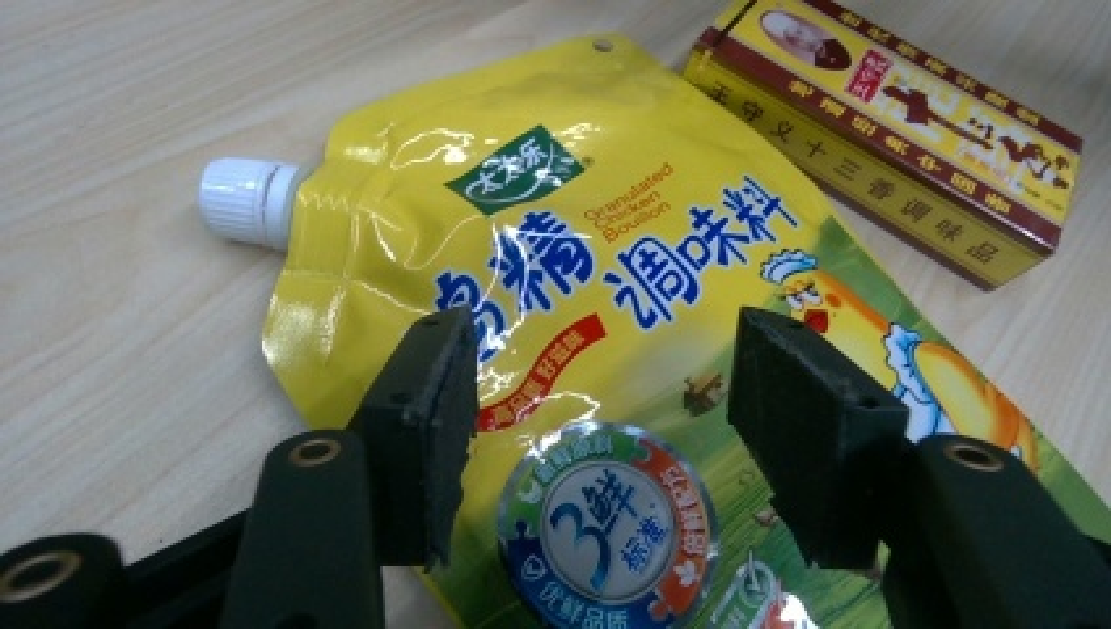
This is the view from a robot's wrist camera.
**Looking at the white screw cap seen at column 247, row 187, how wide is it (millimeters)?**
I'd say 21 mm.

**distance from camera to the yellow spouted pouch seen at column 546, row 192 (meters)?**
I'd say 0.146 m.

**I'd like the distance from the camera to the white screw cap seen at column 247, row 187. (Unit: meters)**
Roughly 0.132 m.

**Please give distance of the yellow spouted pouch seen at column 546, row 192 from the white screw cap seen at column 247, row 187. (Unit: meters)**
About 0.071 m apart.

